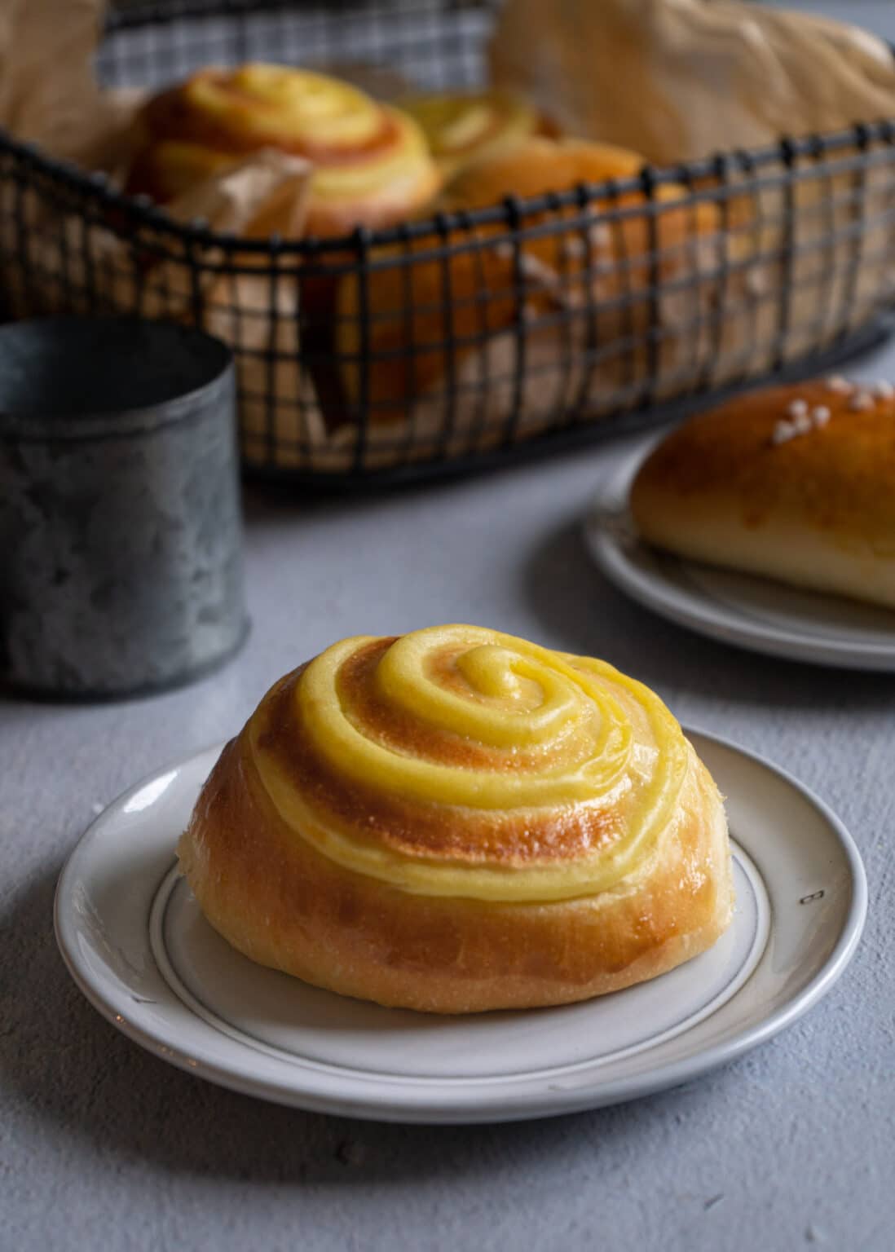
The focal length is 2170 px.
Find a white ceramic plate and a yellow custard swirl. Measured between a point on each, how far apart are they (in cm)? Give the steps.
White ceramic plate: pixel (469, 1053), depth ≈ 41.7 cm
Yellow custard swirl: pixel (472, 765), depth ≈ 43.0 cm
Gap in the image plane ≈ 5.5 cm
Depth gap = 43.0 − 41.7 = 1.3 cm
Distance = √(gap in the image plane² + depth gap²) = √(5.5² + 1.3²) = 5.7 cm
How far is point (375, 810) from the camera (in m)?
0.43
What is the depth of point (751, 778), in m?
0.49
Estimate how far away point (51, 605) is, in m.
0.57
